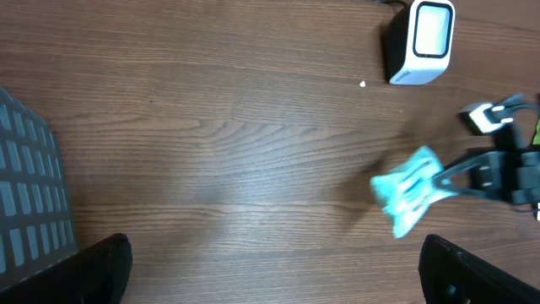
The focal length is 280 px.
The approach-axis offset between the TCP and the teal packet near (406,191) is 23 cm.
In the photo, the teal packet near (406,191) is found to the right of the gripper.
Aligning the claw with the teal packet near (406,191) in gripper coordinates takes 18 cm right and 13 cm down.
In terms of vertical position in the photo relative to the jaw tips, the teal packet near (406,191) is further up.
